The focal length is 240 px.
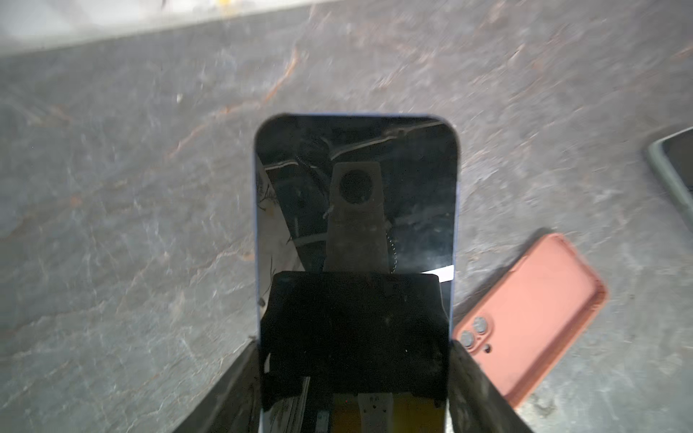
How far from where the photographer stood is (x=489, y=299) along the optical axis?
22.9 cm

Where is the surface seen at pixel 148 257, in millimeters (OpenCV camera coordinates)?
(-193, 38, 225)

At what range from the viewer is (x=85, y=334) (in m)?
0.209

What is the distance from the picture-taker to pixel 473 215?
249mm

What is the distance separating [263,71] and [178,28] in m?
0.116

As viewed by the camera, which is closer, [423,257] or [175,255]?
[423,257]

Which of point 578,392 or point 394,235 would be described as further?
point 578,392

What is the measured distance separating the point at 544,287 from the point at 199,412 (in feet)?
0.934

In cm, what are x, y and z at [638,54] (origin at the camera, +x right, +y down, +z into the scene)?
(36.3, -19.1, 30.9)

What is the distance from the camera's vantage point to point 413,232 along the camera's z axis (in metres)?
0.086

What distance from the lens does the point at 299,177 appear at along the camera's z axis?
0.271ft

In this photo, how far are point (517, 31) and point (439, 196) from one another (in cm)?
35.4

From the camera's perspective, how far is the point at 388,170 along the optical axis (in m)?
0.083

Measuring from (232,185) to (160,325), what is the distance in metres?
0.132

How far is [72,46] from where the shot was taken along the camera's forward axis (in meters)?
0.273

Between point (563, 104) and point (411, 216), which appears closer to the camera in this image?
point (411, 216)

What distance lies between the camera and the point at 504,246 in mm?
243
